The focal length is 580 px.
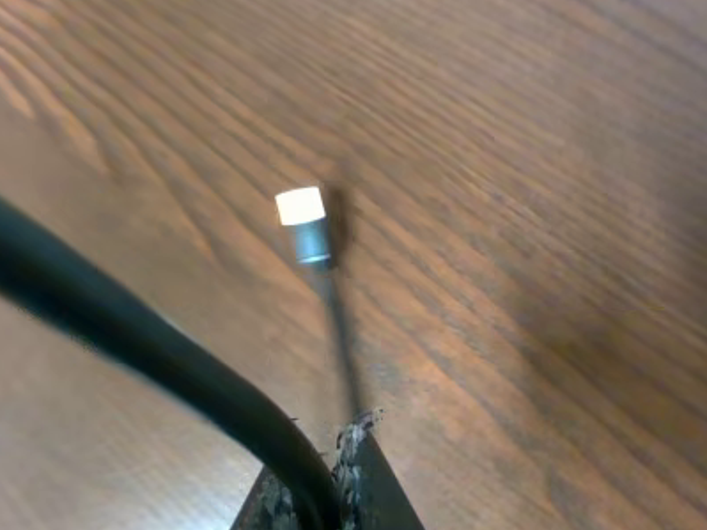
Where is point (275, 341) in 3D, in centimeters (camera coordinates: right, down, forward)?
(-3.4, 3.3, 24.4)

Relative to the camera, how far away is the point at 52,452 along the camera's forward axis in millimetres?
238

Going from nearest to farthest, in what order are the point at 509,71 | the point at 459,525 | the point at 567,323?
the point at 459,525
the point at 567,323
the point at 509,71

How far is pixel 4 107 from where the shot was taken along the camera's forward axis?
30.4 centimetres

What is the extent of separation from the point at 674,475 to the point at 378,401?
4.34 inches

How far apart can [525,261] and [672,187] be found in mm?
69

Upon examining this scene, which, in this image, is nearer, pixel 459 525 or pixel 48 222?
pixel 459 525

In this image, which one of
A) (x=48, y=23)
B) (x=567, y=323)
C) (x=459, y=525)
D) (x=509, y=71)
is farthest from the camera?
(x=48, y=23)

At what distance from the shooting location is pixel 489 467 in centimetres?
21.9

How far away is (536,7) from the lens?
0.939 feet

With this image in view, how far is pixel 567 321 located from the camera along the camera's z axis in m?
0.234

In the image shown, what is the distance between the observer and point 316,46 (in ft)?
0.962

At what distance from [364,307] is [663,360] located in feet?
0.386

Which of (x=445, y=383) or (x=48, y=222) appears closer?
(x=445, y=383)

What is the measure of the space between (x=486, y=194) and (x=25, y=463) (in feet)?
0.763

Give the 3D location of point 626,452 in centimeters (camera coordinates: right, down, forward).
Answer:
(10.1, 7.0, 21.6)

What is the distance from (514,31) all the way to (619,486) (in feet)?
0.678

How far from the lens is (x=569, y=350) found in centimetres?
23.0

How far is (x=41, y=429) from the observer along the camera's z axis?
0.794 ft

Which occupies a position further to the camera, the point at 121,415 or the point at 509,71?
the point at 509,71

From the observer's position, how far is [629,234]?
0.799 feet

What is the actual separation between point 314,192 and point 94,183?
113 millimetres

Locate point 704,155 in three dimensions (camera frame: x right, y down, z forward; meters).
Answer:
(0.148, -0.046, 0.252)
